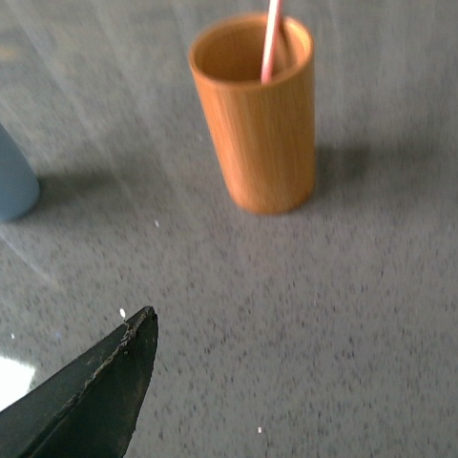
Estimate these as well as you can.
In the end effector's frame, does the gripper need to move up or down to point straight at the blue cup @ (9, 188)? Move the gripper down.
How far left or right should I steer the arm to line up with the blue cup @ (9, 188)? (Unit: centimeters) My estimate is 23.8 cm left.
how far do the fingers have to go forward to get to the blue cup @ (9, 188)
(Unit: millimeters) It's 214 mm.
